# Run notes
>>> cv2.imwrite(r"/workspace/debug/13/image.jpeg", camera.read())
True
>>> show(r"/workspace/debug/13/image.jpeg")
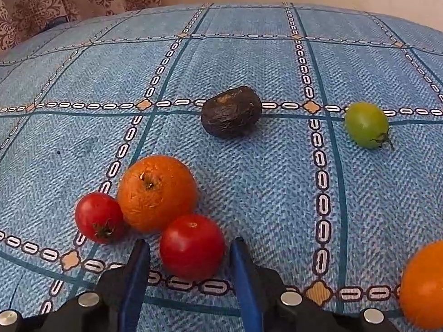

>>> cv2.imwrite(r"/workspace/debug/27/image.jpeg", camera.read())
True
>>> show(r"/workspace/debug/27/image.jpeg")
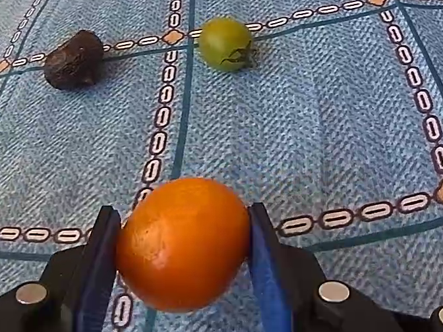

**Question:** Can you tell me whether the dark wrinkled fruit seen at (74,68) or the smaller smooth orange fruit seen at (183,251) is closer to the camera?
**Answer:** the smaller smooth orange fruit

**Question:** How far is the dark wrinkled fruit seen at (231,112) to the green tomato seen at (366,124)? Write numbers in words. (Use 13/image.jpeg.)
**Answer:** eight centimetres

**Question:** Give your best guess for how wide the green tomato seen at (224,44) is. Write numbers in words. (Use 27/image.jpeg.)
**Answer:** three centimetres

